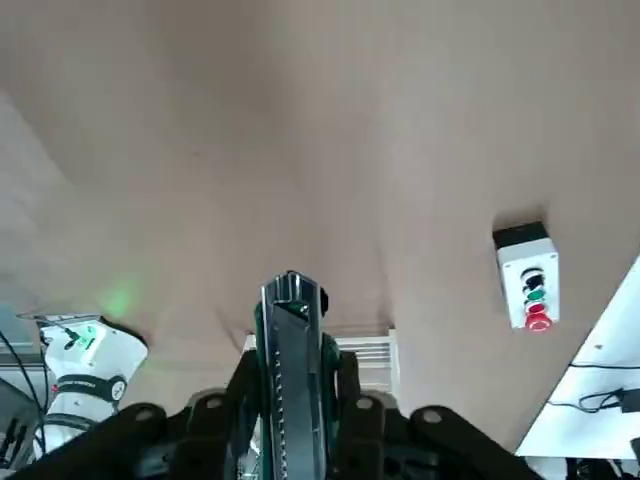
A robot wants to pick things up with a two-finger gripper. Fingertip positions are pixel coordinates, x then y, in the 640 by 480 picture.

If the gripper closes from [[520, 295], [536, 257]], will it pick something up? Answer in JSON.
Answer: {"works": false, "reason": "too_narrow"}

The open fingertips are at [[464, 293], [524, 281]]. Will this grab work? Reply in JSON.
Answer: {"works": false, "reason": "finger_hits_object"}

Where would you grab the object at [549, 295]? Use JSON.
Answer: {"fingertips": [[497, 289], [560, 276]]}

